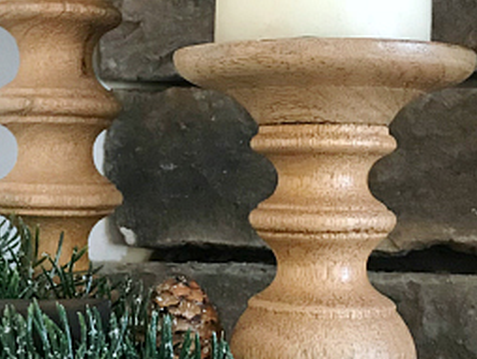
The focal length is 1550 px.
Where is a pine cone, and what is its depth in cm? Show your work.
Pixel: (186, 312)
Edges: (164, 282), (211, 356)
Apparent size = sqrt((211 - 164)^2 + (356 - 282)^2) = 88 px
Physical size: about 3.3 cm
Distance = focal length * physical size / apparent size = 1550 * 3.3 / 88 = 58.1 cm
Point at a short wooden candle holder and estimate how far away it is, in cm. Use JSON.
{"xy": [325, 207], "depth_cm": 53.9}
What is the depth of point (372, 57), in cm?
52.0
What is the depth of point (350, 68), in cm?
52.2
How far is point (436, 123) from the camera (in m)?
0.715
